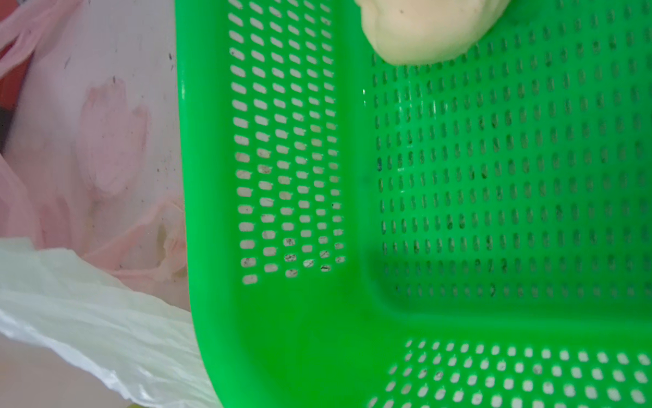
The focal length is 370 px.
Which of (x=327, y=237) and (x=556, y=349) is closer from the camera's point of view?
(x=556, y=349)

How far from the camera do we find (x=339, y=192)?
213 mm

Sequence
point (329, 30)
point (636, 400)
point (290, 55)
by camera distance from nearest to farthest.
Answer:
point (636, 400) → point (290, 55) → point (329, 30)

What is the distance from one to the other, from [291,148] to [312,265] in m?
0.06

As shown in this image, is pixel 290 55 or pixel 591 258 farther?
pixel 290 55

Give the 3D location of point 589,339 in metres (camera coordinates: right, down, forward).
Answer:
(0.120, 0.057, 0.150)

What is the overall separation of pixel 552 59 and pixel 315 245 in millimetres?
147

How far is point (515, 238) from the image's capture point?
17.9 cm

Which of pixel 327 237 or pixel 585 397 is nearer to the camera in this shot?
pixel 585 397

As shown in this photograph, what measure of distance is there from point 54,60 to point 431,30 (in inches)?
16.72

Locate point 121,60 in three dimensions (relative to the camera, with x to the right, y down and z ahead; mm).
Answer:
(-183, -120, 365)

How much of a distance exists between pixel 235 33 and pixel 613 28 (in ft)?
0.57

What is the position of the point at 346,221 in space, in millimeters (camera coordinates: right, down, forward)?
(13, 10, 215)

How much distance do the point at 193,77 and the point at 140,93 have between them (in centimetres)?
21.3

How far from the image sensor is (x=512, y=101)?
0.18m

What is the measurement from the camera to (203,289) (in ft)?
0.52

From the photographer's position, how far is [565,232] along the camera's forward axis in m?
0.17

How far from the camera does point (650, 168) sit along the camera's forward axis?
0.487 ft

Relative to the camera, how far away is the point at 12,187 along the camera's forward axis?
0.36m

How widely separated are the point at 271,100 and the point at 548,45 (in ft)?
0.45

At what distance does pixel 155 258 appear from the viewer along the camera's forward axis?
0.33m

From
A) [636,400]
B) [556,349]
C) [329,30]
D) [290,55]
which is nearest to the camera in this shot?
[636,400]

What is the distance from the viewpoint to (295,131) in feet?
0.64
